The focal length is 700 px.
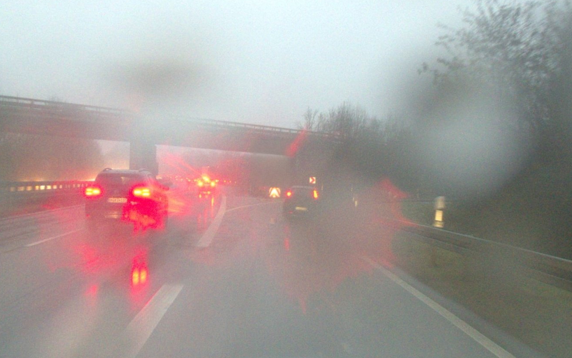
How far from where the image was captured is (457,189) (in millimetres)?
12767

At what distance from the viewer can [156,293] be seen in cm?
936

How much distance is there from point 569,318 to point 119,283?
463 inches

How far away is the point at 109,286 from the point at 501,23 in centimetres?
1729

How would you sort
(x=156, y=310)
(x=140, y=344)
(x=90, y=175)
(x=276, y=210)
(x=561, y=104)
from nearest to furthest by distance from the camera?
(x=140, y=344)
(x=156, y=310)
(x=90, y=175)
(x=561, y=104)
(x=276, y=210)

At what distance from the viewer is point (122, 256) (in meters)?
17.0

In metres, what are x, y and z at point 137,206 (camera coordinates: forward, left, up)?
(17.20, 3.67, -0.66)

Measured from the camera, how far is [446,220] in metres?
12.8

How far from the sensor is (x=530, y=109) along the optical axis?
27.0m

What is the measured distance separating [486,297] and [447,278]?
2.17 m

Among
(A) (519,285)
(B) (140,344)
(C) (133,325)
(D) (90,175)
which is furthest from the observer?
(D) (90,175)

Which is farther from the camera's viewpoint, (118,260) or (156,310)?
(118,260)

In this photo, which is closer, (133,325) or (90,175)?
(133,325)

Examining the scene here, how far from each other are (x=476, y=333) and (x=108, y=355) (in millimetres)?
3682

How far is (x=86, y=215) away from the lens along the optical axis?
1694 cm

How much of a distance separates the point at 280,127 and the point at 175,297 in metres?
66.7

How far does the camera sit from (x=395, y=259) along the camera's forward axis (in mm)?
14655

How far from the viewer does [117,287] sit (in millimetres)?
17053

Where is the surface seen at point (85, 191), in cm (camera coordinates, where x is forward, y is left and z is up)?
(1714, 494, -28)

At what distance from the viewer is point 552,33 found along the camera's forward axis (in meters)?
25.8

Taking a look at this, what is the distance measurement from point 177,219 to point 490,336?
1137 centimetres

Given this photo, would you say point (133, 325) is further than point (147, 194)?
No

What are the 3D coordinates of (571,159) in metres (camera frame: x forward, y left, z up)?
(23.28, -9.45, 0.62)
